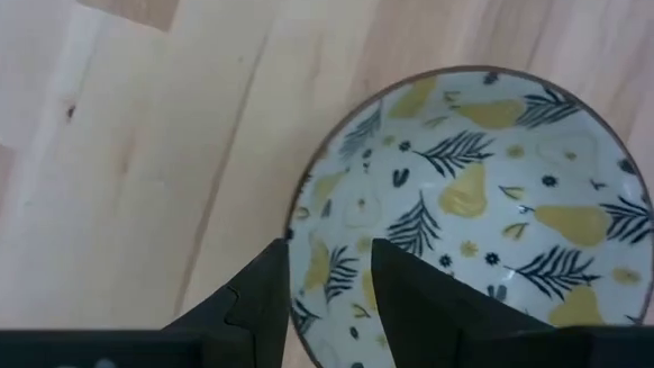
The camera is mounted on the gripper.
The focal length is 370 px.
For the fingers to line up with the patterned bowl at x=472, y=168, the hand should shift 6cm to the right.
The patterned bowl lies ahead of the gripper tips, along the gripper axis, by 5cm.
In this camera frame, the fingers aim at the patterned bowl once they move up.
